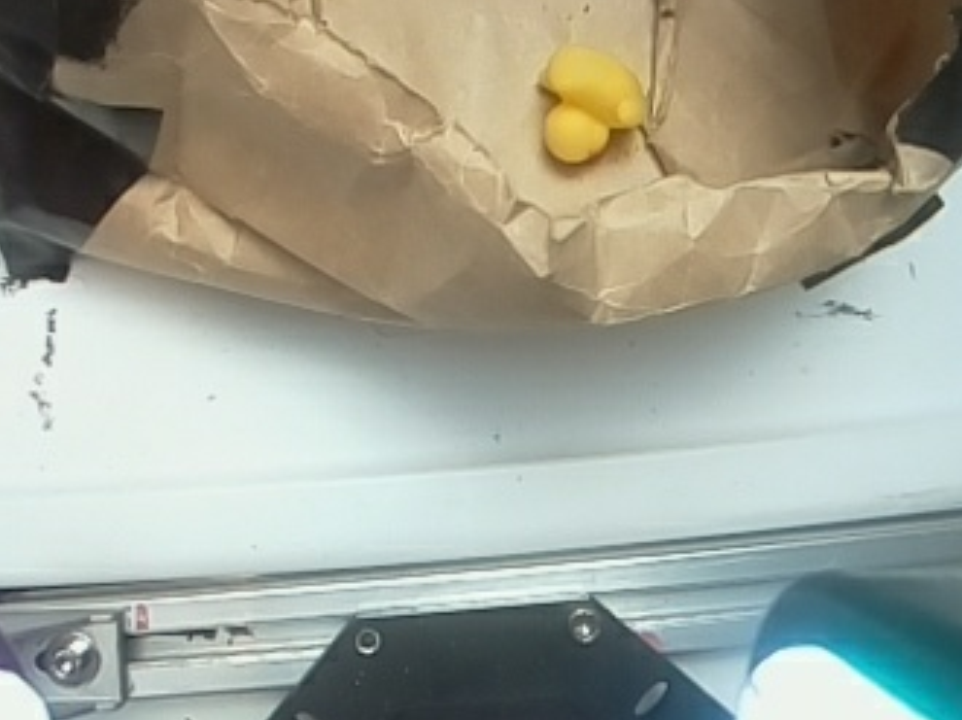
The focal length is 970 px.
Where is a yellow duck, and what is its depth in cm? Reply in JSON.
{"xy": [599, 94], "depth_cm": 26.6}
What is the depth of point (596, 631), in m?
0.27
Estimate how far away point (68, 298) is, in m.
0.29
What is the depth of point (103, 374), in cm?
28.9
